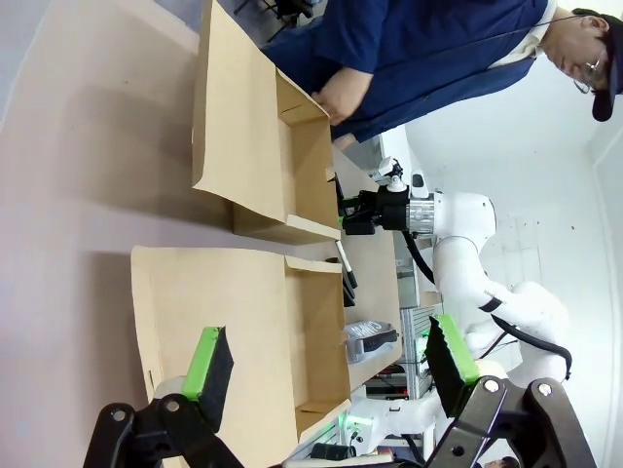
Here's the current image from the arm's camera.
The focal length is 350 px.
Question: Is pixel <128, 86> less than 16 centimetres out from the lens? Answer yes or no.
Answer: No

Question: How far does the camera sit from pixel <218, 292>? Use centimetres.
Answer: 33.3 centimetres

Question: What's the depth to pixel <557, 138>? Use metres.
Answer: 2.731 metres

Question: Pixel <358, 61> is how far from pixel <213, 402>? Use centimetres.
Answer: 64.0 centimetres

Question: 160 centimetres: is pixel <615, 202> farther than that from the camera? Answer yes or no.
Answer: Yes

